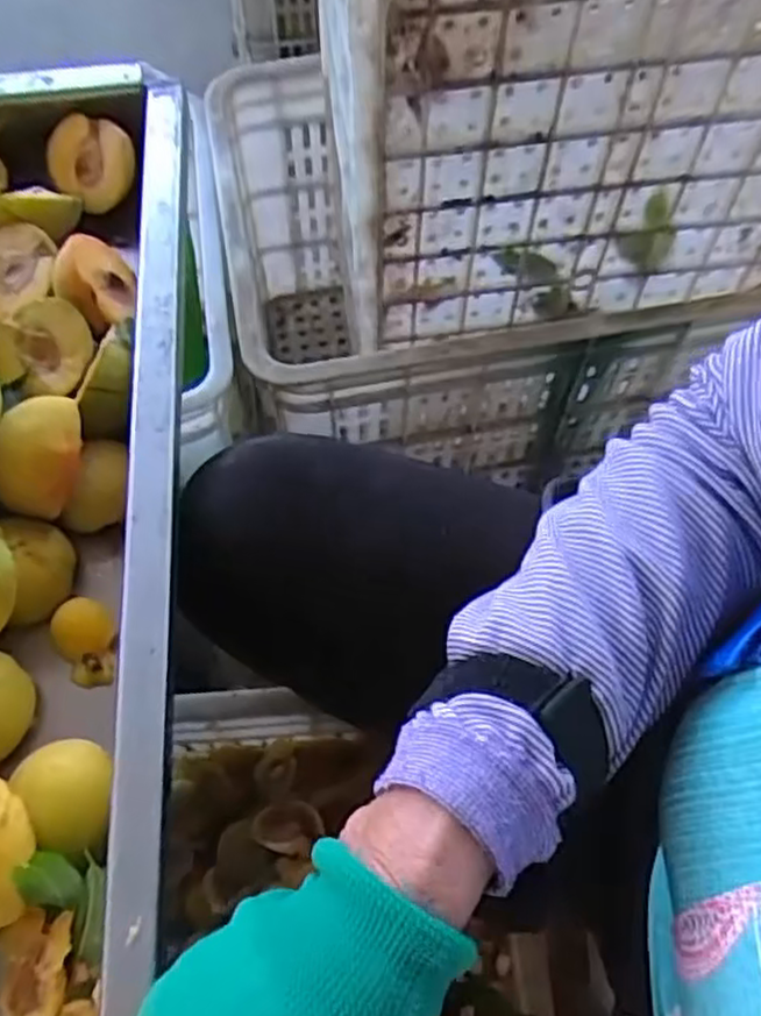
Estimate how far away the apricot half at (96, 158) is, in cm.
50.5
